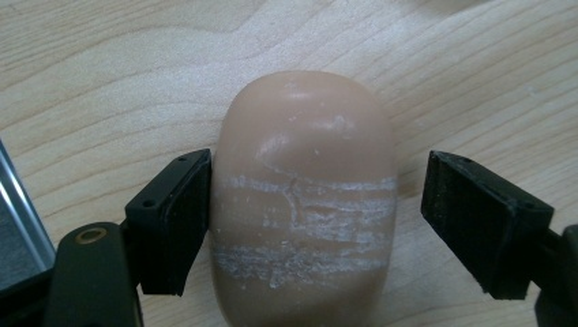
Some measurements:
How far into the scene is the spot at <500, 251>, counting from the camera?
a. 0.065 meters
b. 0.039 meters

a. 0.065 meters

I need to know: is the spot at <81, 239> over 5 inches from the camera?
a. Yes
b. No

b. No

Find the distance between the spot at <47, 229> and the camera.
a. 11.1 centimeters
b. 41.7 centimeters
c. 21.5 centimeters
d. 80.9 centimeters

a. 11.1 centimeters

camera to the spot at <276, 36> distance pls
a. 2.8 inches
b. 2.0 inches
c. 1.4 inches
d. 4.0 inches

d. 4.0 inches

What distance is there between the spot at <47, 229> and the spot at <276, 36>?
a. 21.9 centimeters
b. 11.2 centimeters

b. 11.2 centimeters

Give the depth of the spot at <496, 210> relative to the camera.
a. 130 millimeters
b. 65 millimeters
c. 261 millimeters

b. 65 millimeters

